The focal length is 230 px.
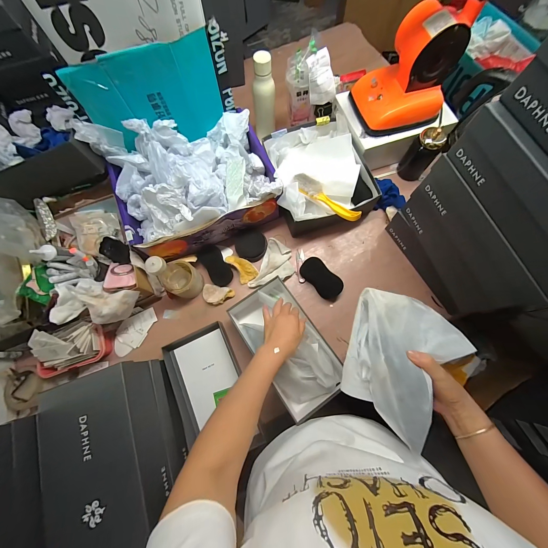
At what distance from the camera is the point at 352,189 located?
2.187 feet

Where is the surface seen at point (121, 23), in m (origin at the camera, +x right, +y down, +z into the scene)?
(-0.280, -0.461, 0.431)

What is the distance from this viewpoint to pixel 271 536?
8.21 inches

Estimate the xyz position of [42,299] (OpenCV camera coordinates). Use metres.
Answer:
(-0.549, 0.061, 0.554)

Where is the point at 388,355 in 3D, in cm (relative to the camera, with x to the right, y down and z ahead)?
(17.8, 12.6, 36.3)

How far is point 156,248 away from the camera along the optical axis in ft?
2.050

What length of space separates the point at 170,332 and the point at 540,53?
82.7 centimetres

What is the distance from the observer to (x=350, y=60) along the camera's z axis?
35.60 inches

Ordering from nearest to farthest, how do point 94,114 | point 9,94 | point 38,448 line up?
point 38,448
point 94,114
point 9,94

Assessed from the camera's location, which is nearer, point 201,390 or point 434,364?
point 434,364

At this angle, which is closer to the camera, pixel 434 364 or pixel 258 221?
pixel 434 364

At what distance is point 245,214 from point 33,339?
0.594 metres

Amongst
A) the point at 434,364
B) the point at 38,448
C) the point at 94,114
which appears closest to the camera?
the point at 434,364

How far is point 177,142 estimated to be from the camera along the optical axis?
0.600 meters

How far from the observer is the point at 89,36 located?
1.415ft

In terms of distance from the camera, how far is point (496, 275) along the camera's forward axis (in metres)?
0.410

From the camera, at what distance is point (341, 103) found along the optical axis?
70.2 cm

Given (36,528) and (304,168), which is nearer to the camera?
(36,528)

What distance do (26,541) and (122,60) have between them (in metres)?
0.842

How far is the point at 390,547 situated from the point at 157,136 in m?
0.788

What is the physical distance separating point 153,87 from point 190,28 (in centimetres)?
14.3

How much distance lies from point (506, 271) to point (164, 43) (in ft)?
2.523

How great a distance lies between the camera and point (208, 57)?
1.711 feet
